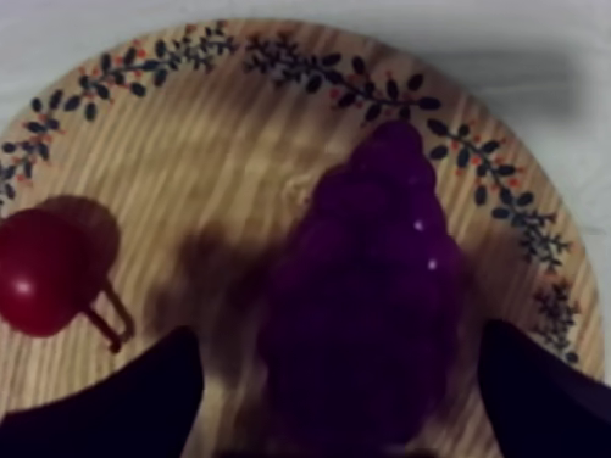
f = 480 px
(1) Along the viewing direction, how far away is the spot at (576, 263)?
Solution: 16.5 cm from the camera.
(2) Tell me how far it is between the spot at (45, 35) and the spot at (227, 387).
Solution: Roughly 17.3 cm.
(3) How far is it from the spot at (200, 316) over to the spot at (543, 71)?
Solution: It's about 17.1 cm.
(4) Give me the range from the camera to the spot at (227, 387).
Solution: 18.0 cm from the camera.
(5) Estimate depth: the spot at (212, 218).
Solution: Close to 17.8 cm.
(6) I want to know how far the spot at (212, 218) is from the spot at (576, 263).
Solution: Roughly 14.3 cm in a straight line.
